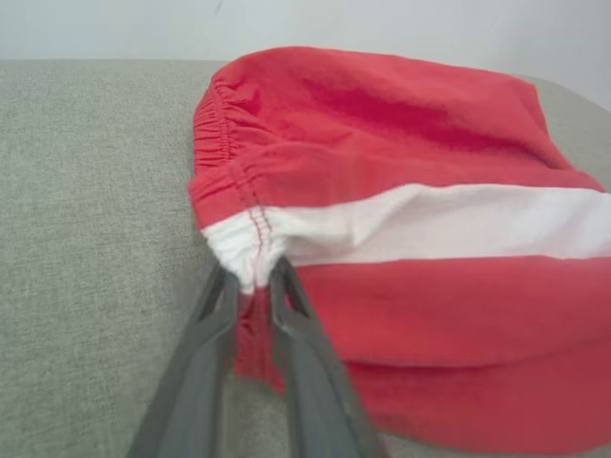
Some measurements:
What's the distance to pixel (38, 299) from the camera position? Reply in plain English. Pixel (38, 299) has a depth from the camera of 4.3 inches.
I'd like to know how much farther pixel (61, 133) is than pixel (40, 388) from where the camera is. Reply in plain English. From the camera, pixel (61, 133) is more distant than pixel (40, 388) by 3.2 inches.
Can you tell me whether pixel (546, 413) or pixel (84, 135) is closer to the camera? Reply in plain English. Of pixel (546, 413) and pixel (84, 135), the shallower in depth is pixel (546, 413).
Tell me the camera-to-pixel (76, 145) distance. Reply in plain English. From the viewpoint of this photo, pixel (76, 145) is 6.7 inches away.
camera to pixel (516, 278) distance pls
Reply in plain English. The camera sees pixel (516, 278) at a depth of 6.3 inches.
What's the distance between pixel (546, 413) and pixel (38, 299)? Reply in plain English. From pixel (546, 413) to pixel (38, 299) it is 7.8 inches.
